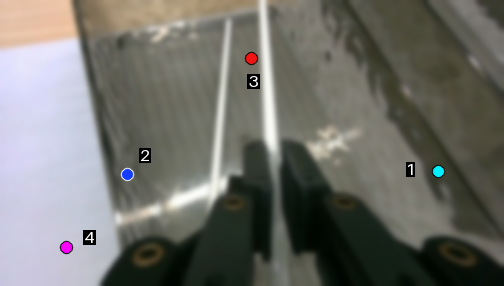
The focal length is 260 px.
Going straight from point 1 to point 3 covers 16.2 centimetres.
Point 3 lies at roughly 22.7 centimetres from the camera.
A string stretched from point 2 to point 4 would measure 8.0 centimetres.
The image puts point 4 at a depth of 15.9 centimetres.
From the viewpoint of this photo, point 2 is 12.8 centimetres away.
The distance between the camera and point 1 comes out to 13.4 centimetres.
